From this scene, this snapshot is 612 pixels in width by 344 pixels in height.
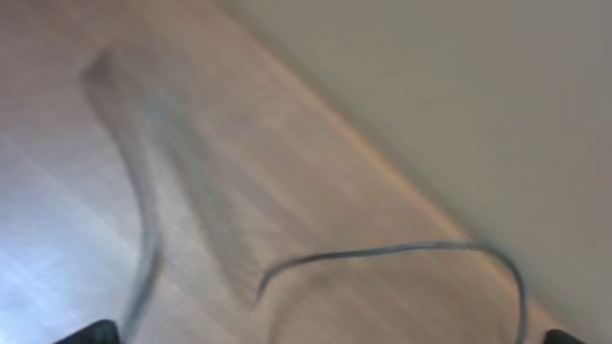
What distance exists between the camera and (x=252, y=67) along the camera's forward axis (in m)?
0.370

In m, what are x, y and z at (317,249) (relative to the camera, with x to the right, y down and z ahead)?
(0.008, 0.052, 0.299)

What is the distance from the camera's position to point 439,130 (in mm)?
315

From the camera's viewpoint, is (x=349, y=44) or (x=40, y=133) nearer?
(x=40, y=133)

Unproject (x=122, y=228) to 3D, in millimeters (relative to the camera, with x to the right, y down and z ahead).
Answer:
(-107, 33, 265)

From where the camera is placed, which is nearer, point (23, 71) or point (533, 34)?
point (533, 34)

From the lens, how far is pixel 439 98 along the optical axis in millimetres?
302

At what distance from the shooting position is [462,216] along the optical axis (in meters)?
0.342

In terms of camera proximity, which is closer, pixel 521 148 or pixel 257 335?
pixel 257 335

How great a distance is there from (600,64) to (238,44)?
26.6cm

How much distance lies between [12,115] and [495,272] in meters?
0.351

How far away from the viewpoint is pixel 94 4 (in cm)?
35.1

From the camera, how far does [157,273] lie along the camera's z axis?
0.257 meters

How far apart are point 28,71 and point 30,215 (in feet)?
0.343

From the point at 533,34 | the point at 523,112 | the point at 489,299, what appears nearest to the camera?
the point at 533,34

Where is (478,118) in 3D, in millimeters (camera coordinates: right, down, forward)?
(116, -36, 290)

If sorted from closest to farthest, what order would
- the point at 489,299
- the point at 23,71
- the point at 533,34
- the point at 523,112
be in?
the point at 533,34 < the point at 523,112 < the point at 23,71 < the point at 489,299

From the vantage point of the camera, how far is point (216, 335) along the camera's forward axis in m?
0.248

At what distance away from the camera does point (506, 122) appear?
0.915 feet

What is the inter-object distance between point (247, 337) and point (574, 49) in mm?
242

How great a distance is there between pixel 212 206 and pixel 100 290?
8.1 centimetres

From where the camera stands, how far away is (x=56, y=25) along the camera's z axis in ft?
1.078

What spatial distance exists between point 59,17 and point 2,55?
0.052 m
